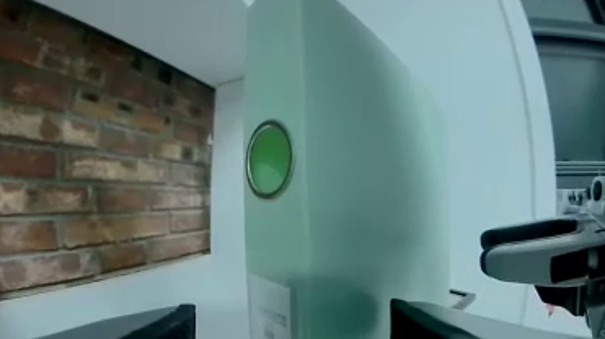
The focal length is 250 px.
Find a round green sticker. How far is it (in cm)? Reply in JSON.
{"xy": [269, 160], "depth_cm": 7.8}
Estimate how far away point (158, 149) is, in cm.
52.0
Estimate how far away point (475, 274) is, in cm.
78.9
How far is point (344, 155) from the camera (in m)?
0.082
